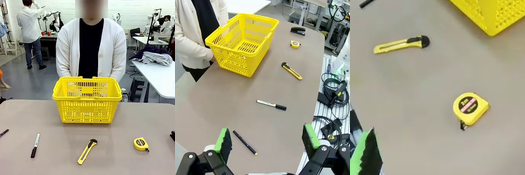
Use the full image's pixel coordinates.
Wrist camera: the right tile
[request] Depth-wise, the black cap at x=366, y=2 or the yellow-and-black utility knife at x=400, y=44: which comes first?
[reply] The yellow-and-black utility knife
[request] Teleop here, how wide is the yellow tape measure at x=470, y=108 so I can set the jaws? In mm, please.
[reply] 64 mm
